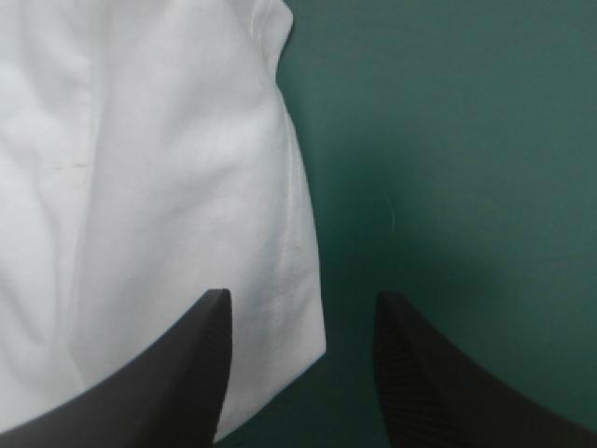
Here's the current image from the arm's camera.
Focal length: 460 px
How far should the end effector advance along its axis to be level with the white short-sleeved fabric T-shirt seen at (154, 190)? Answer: 5.3 centimeters
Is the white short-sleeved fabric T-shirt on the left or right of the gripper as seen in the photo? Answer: left
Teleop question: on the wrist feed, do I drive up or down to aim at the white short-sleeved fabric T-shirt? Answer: up
